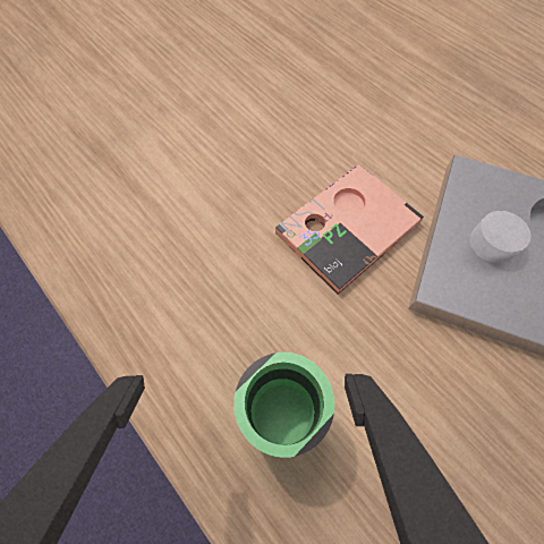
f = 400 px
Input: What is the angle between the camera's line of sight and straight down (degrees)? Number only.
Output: 25
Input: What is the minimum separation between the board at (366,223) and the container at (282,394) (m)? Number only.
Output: 0.06
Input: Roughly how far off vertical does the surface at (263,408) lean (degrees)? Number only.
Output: 89
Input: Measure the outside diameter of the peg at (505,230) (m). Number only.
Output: 0.03
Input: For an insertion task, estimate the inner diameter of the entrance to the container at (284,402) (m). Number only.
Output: 0.03
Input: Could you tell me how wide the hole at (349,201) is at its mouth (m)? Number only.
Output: 0.02
